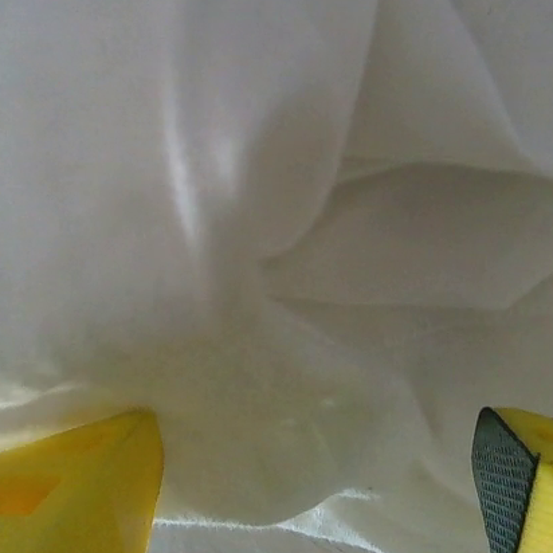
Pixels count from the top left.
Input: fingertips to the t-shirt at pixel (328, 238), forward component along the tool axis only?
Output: roughly 36 mm
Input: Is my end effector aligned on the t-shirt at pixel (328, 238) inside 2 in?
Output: yes
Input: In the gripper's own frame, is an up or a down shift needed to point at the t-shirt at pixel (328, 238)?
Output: up
